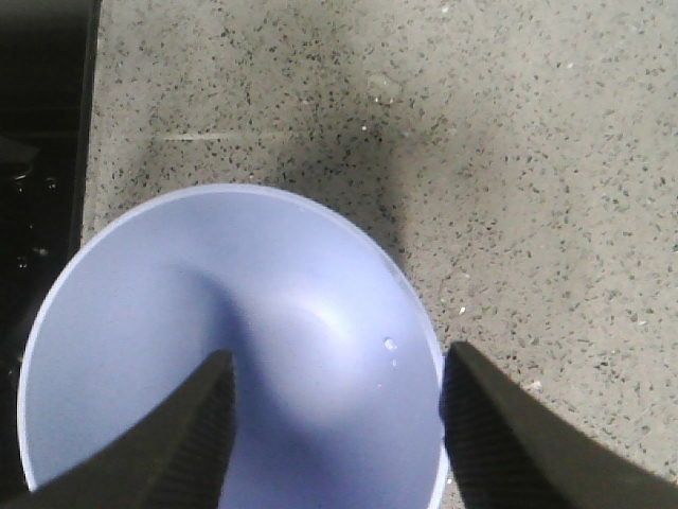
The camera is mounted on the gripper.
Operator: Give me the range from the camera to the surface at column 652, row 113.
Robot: 226 millimeters, roughly.
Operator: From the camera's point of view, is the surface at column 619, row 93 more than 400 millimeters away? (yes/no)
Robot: no
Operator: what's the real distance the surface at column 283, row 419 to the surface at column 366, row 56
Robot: Just about 173 millimeters.
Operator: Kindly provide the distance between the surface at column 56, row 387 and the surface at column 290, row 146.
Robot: About 141 millimeters, straight-line.
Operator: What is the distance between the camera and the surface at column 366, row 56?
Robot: The depth is 252 millimeters.
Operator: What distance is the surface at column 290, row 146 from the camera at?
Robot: About 252 millimeters from the camera.
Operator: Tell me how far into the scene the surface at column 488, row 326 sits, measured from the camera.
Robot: About 227 millimeters from the camera.
